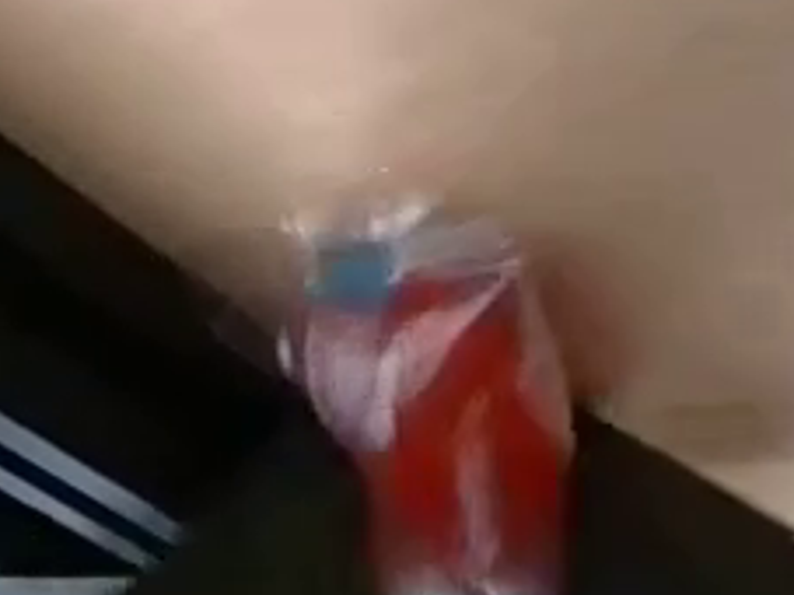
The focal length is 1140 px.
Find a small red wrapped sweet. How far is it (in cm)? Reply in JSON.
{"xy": [431, 435], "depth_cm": 8.0}
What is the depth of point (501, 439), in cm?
8.1
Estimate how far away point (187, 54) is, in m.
0.072
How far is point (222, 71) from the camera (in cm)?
7.2
